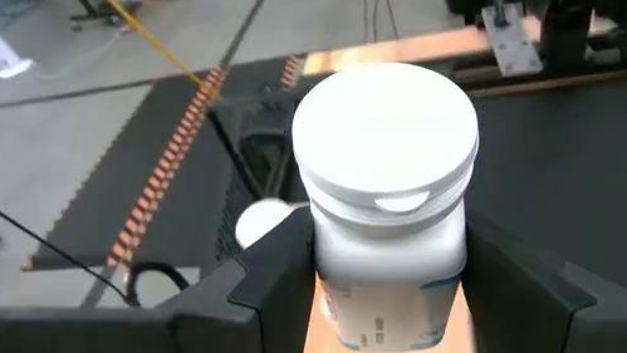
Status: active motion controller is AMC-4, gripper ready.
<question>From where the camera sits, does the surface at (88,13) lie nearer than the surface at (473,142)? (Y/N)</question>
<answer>N</answer>
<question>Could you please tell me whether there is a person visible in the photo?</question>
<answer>No, there isn't.</answer>
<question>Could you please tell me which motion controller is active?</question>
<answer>The active motion controller is AMC-4.</answer>
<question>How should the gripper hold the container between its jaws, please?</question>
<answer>Gently but firmly, keeping it upright.</answer>
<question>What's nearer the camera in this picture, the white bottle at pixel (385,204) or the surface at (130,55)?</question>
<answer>white bottle at pixel (385,204)</answer>
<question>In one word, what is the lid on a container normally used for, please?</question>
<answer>Closing</answer>
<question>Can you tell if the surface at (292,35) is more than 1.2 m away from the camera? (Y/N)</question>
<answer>Y</answer>
